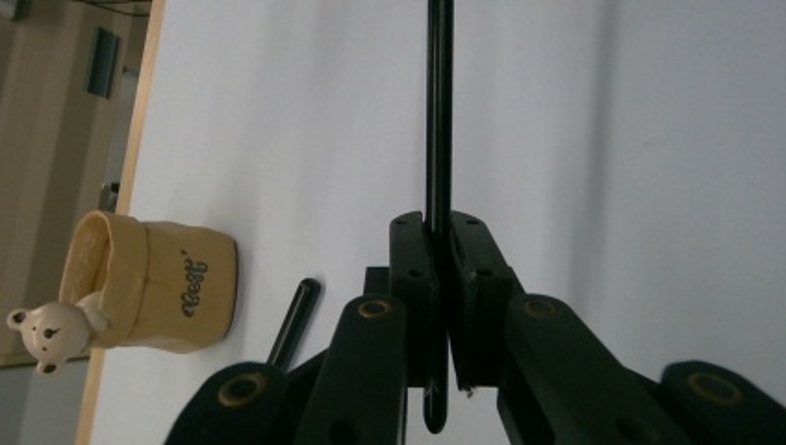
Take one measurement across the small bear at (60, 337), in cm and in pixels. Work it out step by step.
True size ~ 2.9 cm
Opposite edges: (53, 303), (66, 361)
Size in the image = sqrt((66 - 53)**2 + (361 - 303)**2) = 59 px
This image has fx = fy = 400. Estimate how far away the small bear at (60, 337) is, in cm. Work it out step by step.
Distance = focal length * true size / size in the image = 400 * 2.9 / 59 = 19.7 cm
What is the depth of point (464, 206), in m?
0.177
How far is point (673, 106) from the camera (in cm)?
13.5
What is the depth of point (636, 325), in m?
0.132
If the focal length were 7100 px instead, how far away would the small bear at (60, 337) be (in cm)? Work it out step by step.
Distance = focal length * true size / size in the image = 7100 * 2.9 / 59 = 349.0 cm
